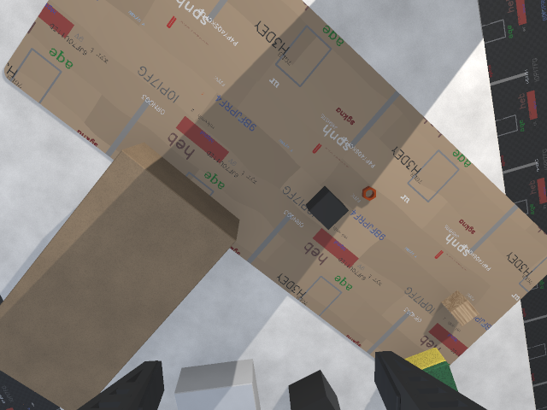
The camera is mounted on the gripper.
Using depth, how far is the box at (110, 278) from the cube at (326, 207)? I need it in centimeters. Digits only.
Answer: 21.1
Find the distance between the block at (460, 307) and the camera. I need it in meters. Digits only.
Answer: 0.420
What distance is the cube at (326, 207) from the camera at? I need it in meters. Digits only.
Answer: 0.381
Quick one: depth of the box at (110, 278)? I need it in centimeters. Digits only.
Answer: 35.0
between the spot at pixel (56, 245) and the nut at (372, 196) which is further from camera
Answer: nut at (372, 196)
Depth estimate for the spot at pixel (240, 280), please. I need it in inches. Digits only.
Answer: 16.9
